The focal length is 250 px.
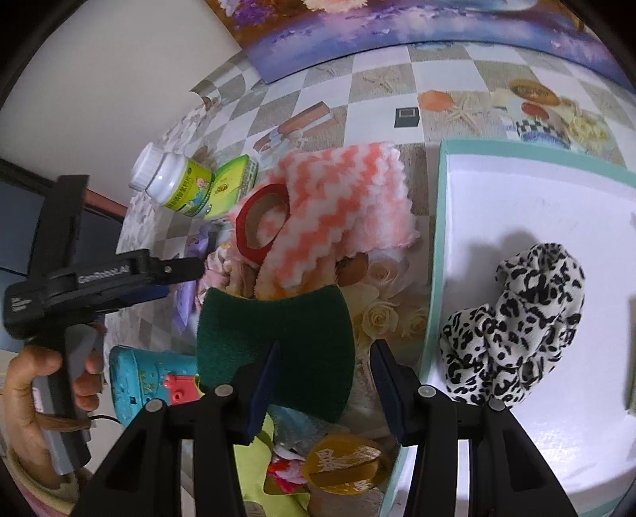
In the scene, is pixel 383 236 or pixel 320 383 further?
pixel 383 236

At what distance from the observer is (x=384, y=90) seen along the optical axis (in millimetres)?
173

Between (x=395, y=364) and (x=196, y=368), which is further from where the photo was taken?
(x=196, y=368)

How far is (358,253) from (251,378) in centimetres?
10.5

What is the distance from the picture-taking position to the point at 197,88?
0.318m

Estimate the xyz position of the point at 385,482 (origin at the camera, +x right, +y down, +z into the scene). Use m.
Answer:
(0.038, 0.122, 0.106)

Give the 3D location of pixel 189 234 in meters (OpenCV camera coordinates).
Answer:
(-0.166, -0.056, 0.269)

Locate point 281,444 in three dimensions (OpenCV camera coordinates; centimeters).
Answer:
(-2.6, 10.5, 12.9)

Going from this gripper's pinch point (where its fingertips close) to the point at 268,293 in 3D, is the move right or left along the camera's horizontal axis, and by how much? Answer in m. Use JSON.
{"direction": "left", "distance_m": 0.034}

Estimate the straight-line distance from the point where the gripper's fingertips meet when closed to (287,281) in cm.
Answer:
4.2

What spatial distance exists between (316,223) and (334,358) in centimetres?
6.9

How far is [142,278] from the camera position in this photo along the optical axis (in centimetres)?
11.9

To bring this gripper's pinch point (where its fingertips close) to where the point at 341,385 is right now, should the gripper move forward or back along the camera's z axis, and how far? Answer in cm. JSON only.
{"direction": "back", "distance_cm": 1.9}

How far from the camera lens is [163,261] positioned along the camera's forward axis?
15.0 cm

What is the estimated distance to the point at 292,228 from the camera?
131 mm

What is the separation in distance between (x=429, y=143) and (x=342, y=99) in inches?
4.34

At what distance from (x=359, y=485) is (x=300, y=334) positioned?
4.05 inches

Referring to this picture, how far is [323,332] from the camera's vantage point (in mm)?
116

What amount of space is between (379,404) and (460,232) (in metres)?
0.114

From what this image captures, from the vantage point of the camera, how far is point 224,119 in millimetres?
306

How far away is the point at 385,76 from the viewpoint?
176 millimetres

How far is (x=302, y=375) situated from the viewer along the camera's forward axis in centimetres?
11.3

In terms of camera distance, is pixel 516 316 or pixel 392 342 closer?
pixel 516 316

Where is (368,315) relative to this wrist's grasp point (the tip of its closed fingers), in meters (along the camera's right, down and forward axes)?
(0.027, -0.014, 0.019)

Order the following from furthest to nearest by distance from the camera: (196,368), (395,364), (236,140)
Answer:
(236,140)
(196,368)
(395,364)

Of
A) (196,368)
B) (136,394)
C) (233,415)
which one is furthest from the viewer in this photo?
(196,368)

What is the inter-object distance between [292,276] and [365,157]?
94 millimetres
